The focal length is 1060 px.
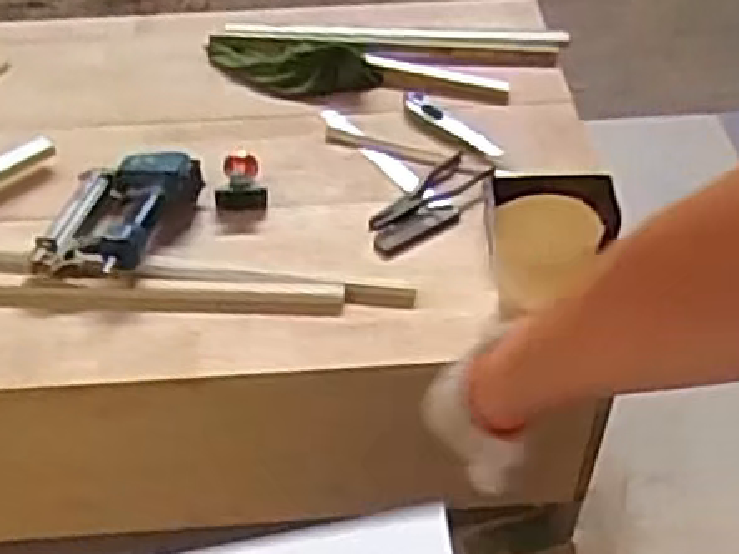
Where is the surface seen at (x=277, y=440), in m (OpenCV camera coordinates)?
(-0.123, 0.217, 1.401)

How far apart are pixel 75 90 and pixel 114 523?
27.96 inches

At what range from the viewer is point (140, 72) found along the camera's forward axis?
5.814 ft

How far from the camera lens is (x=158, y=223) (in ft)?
4.752

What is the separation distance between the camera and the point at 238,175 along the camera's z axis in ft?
5.079

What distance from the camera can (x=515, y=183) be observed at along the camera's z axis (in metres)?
1.455

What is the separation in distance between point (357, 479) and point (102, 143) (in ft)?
2.105

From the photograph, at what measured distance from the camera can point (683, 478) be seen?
5.566 feet

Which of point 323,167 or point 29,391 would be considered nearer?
point 29,391

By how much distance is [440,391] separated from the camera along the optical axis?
2.437ft

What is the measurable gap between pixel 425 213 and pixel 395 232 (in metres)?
0.056

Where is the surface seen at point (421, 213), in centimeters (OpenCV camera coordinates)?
(7.4, -8.8, 150.9)

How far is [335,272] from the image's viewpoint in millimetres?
1410

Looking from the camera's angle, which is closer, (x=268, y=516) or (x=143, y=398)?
(x=143, y=398)

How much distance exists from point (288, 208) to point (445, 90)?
372mm

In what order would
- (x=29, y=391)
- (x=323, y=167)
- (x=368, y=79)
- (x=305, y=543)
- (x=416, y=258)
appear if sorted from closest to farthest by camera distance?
(x=305, y=543)
(x=29, y=391)
(x=416, y=258)
(x=323, y=167)
(x=368, y=79)

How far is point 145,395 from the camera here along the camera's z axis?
1.290m

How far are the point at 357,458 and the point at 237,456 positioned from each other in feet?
0.546

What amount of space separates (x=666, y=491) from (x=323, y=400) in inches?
26.19

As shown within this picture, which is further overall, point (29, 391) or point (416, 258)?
point (416, 258)

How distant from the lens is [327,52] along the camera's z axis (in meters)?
1.775

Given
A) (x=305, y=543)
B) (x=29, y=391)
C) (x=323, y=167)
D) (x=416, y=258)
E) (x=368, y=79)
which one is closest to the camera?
(x=305, y=543)

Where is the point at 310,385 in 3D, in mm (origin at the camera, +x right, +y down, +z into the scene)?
(-74, 135, 1316)
